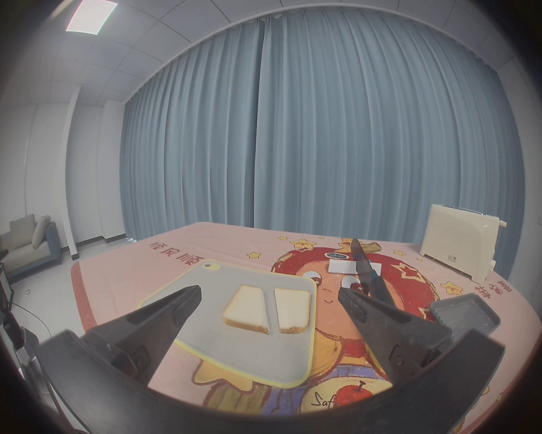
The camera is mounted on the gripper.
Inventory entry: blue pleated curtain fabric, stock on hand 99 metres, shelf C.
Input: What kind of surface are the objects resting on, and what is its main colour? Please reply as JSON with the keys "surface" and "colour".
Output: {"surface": "table with a cartoon-print covering", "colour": "pink"}
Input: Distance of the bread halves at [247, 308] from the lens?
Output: 181 millimetres.
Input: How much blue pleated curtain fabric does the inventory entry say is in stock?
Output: 99 metres
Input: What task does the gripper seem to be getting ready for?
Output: Picking up bread, perhaps for toasting
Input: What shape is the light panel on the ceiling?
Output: The light panel is four-sided, roughly rectangular.
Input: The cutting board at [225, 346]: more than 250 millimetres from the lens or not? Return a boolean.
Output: False
